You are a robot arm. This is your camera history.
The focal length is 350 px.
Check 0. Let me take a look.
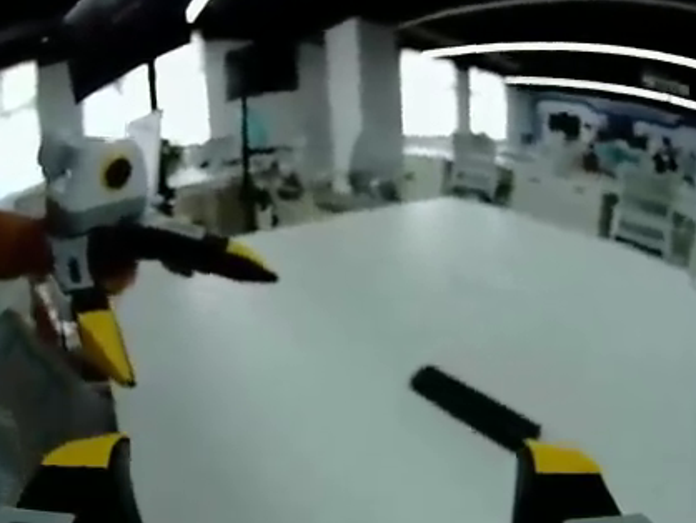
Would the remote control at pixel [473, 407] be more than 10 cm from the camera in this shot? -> yep
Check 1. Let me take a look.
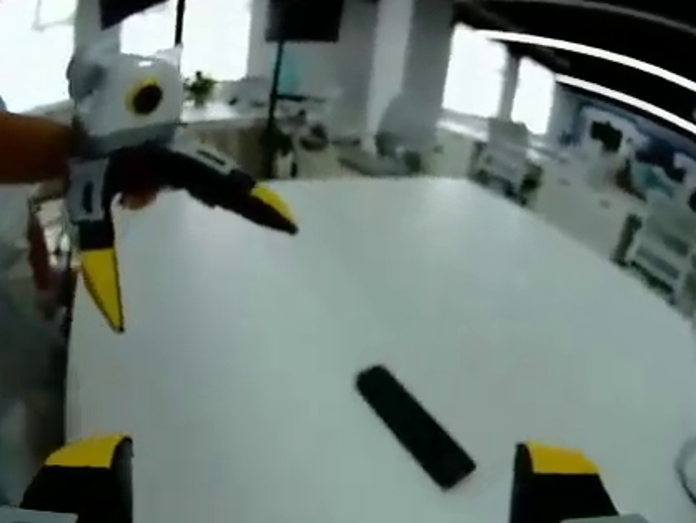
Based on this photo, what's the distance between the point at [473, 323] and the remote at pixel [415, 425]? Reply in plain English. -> The distance of the point at [473, 323] from the remote at pixel [415, 425] is about 21.8 cm.
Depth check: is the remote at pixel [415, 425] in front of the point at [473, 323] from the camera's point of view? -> yep
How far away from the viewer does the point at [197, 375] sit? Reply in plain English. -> From the lens, the point at [197, 375] is about 32.1 cm away.
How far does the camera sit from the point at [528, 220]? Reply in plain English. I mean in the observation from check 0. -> Seen from the camera, the point at [528, 220] lies at a depth of 101.9 cm.
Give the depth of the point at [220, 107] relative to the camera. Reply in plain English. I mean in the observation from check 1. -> Relative to the camera, the point at [220, 107] sits at a depth of 238.7 cm.
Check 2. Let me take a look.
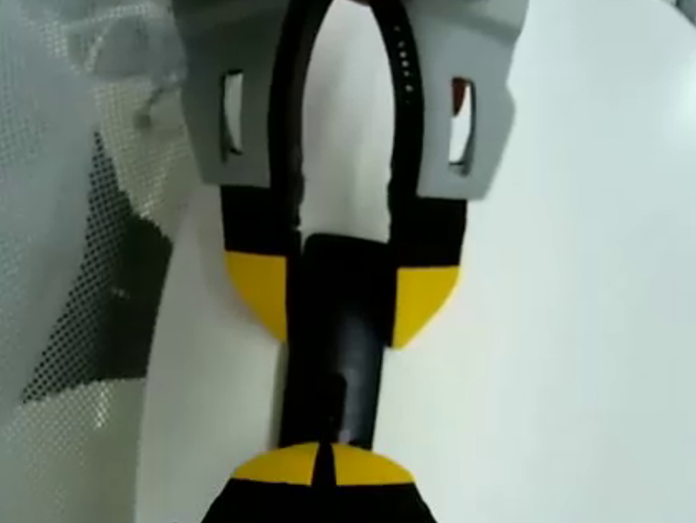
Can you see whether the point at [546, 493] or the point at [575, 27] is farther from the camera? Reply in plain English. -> Ranking the point at [546, 493] and the point at [575, 27] by depth, the farther comes out as the point at [575, 27].
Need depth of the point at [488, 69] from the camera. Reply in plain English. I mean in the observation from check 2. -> From where the picture was taken, the point at [488, 69] is about 7.6 cm away.
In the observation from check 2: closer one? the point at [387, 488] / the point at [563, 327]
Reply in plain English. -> Of the point at [387, 488] and the point at [563, 327], the lower depth value goes to the point at [387, 488].
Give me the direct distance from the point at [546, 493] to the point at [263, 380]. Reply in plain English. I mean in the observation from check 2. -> distance from the point at [546, 493] to the point at [263, 380] is roughly 15.9 cm
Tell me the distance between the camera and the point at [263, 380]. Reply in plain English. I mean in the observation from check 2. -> From the lens, the point at [263, 380] is about 14.2 cm away.
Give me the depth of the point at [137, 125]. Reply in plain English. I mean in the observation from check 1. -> From where the picture was taken, the point at [137, 125] is about 19.2 cm away.
